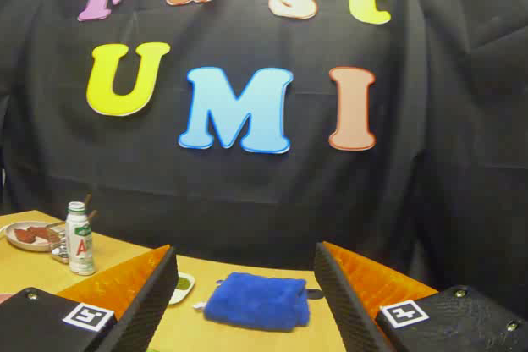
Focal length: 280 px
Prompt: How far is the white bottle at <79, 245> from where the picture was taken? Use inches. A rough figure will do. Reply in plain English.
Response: Close to 19 inches.

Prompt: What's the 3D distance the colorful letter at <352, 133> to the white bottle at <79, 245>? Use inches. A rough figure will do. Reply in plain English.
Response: Somewhere around 32 inches.

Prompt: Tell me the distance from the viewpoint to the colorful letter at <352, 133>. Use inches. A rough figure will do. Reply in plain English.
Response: 32 inches, roughly.

